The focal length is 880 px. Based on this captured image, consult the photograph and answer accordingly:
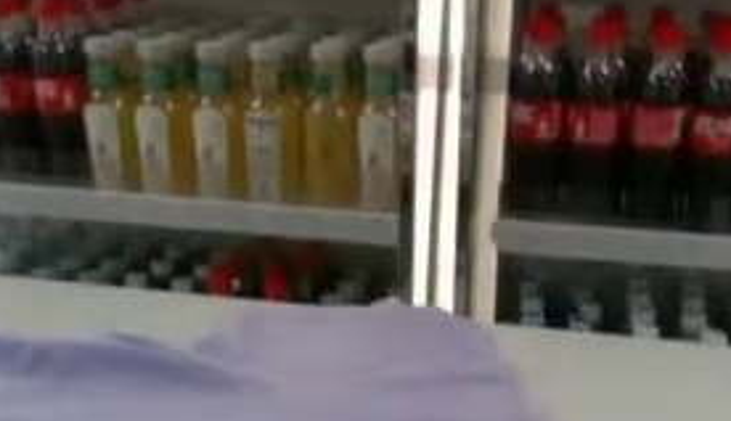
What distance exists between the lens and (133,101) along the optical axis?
1206 mm

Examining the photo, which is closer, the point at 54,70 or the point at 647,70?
the point at 647,70

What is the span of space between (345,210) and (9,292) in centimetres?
54.9

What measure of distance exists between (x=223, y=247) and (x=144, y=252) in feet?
0.450

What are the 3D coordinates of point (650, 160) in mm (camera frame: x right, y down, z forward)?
(335, -59, 1012)

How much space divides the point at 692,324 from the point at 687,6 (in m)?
0.497

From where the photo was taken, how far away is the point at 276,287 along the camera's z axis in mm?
1184

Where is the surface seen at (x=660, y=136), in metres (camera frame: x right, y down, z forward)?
(0.344, -0.086, 1.003)

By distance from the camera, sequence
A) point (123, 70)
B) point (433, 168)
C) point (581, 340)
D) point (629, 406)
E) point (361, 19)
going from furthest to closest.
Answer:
1. point (361, 19)
2. point (123, 70)
3. point (433, 168)
4. point (581, 340)
5. point (629, 406)

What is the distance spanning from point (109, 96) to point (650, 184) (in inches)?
27.14

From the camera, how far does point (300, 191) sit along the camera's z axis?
1.150 meters

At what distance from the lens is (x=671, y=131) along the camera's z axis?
999 mm

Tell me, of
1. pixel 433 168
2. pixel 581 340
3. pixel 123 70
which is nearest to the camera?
pixel 581 340

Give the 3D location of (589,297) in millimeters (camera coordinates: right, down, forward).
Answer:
(315, 123, 1205)

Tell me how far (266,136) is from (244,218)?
106mm

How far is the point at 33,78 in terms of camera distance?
3.975 ft

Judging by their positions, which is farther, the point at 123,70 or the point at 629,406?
the point at 123,70

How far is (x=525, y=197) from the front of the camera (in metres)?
1.067

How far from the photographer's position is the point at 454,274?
0.996m

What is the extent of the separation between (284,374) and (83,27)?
88.0 centimetres

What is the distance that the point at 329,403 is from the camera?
1.451ft

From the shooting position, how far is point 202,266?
4.401 feet

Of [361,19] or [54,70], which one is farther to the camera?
[361,19]
